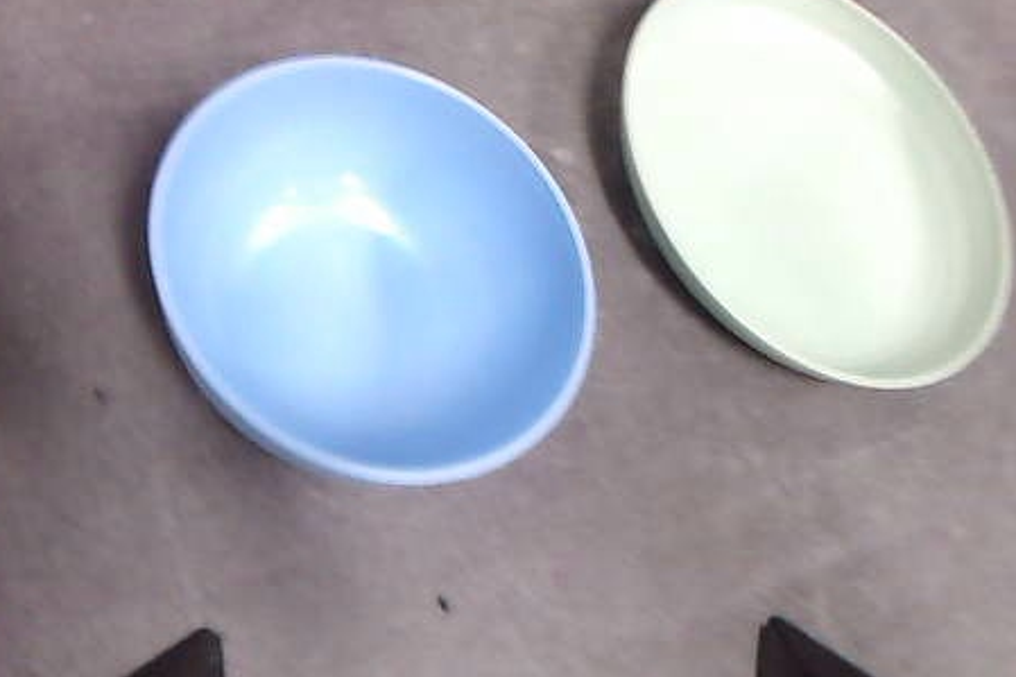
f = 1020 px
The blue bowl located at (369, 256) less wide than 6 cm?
No.
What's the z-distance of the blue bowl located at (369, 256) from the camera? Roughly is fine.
14 in.
